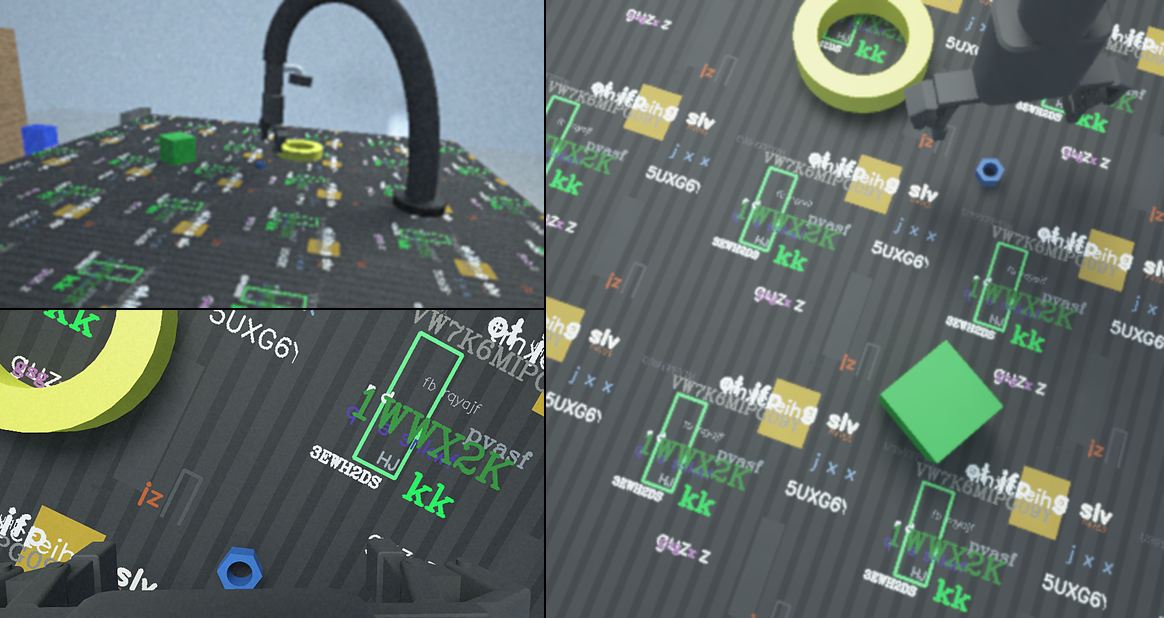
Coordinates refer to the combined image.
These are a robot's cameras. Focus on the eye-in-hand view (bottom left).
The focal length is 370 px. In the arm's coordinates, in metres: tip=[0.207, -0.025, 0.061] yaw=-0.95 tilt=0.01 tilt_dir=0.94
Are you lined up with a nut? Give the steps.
Nut: at (234, 580)
Where the gripper would land: (249, 527)
Error right in the image ~ -0.008 m
Error up in the image ~ -0.026 m
Image right, in the arm's axes = (cos(yaw), sin(yaw)) = (cos(-0.95), sin(-0.95)) = (0.582, -0.813)
Image up, in the arm's axes = (-sin(yaw), cos(yaw)) = (0.813, 0.582)
Move = error right * image right + error up * image up = -0.008 * (0.582, -0.813) + (-0.026) * (0.813, 0.582) = (-0.026, -0.009) m
Goal = tip + move = (0.207, -0.025) + (-0.026, -0.009) = (0.181, -0.034) m
Distance to move = sqrt((-0.026)**2 + (-0.009)**2) = 0.028 m
Lined up (within 0.02 m)? 0.028 >= 0.02, so no
